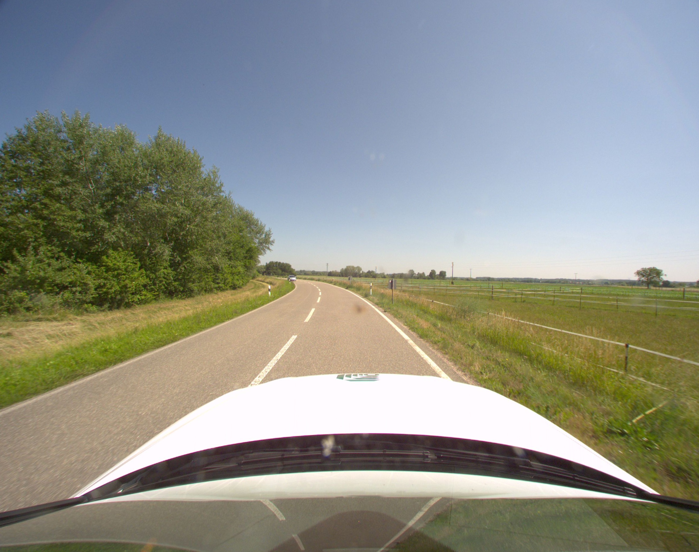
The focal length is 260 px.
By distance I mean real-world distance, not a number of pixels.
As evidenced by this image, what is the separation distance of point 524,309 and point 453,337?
70.7 ft

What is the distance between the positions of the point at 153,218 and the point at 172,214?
16.6 ft

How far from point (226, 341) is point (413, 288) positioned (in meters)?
58.5

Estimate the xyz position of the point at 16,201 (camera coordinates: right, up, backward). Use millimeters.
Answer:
(-16703, 3553, -12942)

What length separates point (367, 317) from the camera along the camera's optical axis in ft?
31.2

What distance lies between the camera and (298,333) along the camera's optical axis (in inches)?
281

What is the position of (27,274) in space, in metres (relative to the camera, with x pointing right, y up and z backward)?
(-15.77, 0.00, -12.60)

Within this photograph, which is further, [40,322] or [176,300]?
[176,300]

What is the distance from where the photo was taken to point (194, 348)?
582 centimetres

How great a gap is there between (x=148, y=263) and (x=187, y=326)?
52.1 ft

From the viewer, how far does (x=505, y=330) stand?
6470 mm

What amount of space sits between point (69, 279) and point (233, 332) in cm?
1406

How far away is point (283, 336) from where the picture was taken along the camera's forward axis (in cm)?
671

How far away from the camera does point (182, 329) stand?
7570 millimetres

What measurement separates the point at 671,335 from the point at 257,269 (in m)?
53.5

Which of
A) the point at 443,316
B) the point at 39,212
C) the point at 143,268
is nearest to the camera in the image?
the point at 443,316

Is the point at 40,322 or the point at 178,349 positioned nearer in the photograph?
the point at 178,349

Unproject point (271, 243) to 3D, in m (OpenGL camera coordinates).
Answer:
(-16.86, 6.18, -52.89)

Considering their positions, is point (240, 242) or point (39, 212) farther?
point (240, 242)

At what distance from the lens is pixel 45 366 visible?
4.45 m

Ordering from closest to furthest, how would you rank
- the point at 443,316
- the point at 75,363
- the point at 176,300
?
the point at 75,363
the point at 443,316
the point at 176,300

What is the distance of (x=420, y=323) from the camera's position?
26.9ft

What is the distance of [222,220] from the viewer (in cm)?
2549
